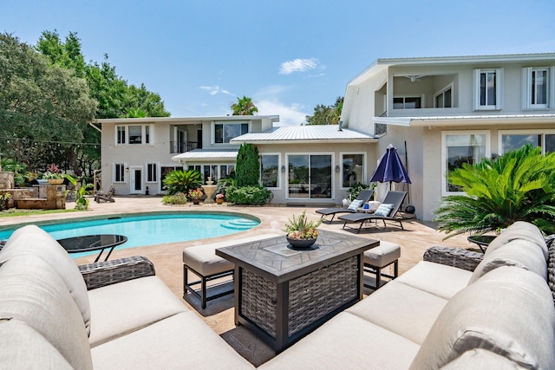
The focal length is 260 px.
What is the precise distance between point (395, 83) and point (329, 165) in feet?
17.1

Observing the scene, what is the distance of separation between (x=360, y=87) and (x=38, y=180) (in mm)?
21776

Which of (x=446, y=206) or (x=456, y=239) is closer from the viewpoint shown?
(x=446, y=206)

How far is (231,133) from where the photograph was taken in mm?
19188

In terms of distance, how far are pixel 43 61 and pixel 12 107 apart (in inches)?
162

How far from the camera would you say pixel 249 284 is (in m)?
2.85

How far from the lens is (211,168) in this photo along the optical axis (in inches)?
698

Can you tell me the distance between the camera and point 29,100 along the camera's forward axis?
63.0 ft

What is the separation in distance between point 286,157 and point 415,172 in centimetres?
654

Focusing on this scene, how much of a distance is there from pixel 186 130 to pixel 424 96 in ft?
56.4

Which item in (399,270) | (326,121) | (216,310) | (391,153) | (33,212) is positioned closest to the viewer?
(216,310)

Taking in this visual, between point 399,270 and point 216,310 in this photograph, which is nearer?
point 216,310

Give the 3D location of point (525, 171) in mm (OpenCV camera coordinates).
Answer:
(3810, -213, 4012)

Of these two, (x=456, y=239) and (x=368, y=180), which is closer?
(x=456, y=239)

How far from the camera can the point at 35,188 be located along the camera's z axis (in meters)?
14.0

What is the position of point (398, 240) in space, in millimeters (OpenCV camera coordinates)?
(2964, 1360, 6410)

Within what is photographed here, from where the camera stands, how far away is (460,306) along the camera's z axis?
106 cm

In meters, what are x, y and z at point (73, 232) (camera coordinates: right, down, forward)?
(-7.19, 1.68, 9.21)

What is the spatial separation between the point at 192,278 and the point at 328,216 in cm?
698

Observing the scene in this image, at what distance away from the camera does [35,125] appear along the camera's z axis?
1900cm

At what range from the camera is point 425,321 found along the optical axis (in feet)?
6.64

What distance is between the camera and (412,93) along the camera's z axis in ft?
44.4

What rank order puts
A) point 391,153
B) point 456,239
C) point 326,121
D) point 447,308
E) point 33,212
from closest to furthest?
point 447,308
point 456,239
point 391,153
point 33,212
point 326,121
